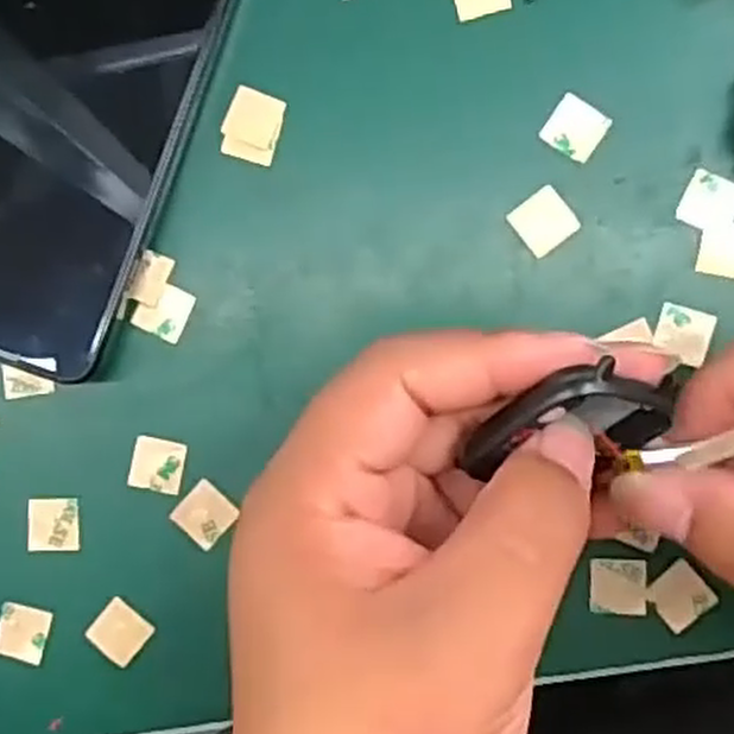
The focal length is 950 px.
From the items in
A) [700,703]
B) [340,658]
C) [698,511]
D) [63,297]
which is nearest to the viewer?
[340,658]

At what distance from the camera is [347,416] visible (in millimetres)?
208

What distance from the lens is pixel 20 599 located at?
281 millimetres

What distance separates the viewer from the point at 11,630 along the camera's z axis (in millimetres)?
280

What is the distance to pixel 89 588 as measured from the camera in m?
0.281

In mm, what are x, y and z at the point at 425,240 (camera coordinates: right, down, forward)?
(17, -37, 277)

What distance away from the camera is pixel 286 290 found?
0.280 meters

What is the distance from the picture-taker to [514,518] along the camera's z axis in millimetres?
198

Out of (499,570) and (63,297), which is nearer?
(499,570)

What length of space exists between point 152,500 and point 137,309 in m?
0.057

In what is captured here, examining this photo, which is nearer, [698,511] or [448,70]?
[698,511]

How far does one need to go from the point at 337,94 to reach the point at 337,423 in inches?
4.51

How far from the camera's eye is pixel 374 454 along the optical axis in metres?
0.209

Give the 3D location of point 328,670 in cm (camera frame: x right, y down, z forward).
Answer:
(-0.8, 6.0, 19.3)

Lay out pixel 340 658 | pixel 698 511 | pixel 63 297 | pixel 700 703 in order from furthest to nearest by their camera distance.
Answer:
pixel 700 703
pixel 63 297
pixel 698 511
pixel 340 658

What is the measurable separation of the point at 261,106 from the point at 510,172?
0.245ft

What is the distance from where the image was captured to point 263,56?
27.4 centimetres

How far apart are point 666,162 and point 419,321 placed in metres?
0.083

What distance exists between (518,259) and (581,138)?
39 mm

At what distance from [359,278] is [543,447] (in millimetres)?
86

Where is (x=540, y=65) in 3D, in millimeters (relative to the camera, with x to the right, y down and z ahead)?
(50, -87, 273)

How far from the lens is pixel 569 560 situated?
0.665 ft
